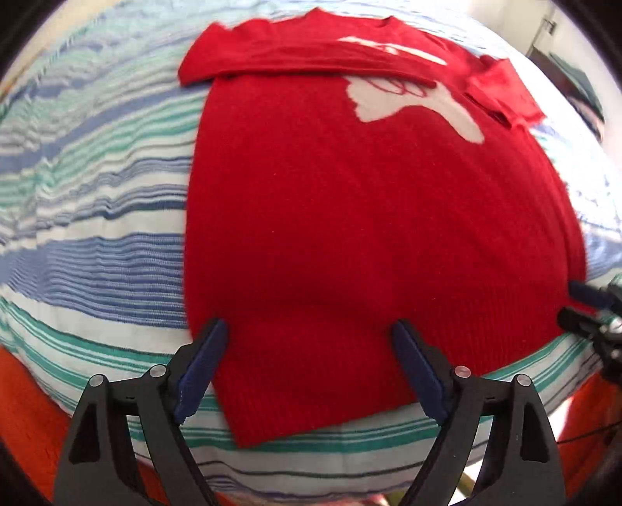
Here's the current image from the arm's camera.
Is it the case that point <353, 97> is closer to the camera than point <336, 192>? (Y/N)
N
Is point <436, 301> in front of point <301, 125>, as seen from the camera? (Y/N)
Y
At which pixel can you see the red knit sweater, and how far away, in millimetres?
<350, 217>, 119 mm
